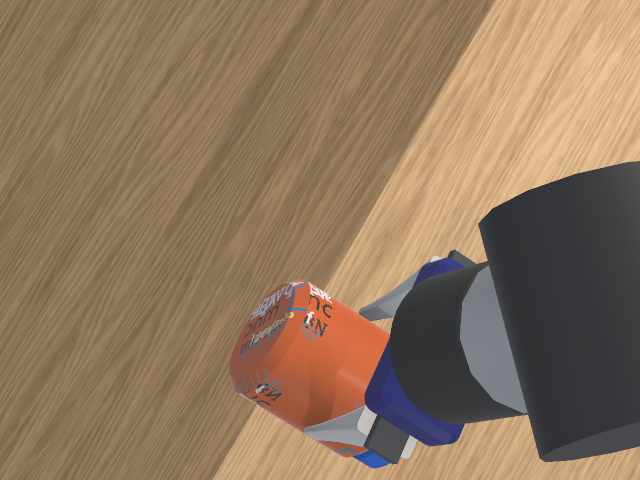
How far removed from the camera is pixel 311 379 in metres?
1.020

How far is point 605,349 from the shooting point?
779 millimetres

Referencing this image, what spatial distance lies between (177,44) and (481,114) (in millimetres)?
1002

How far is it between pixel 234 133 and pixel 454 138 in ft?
3.097

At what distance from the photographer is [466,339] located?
867 mm

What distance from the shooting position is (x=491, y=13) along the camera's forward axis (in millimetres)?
1466

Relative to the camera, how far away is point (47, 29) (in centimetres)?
240.0

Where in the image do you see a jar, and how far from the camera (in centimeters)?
[308, 360], 101.7 centimeters

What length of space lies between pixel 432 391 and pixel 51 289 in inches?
57.53

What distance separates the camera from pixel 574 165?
1435 mm

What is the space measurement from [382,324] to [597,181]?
626 millimetres

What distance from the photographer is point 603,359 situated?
77.8 centimetres

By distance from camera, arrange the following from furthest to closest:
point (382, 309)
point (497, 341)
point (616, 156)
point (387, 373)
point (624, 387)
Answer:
point (616, 156) > point (382, 309) > point (387, 373) > point (497, 341) > point (624, 387)

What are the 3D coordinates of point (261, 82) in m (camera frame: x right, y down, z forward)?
(-0.072, -0.195, 2.377)

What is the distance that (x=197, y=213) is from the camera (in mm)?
2338

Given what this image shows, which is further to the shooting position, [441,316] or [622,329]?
[441,316]

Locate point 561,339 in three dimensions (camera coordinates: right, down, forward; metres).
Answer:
(0.099, 0.041, 0.789)

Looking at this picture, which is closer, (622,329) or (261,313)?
(622,329)
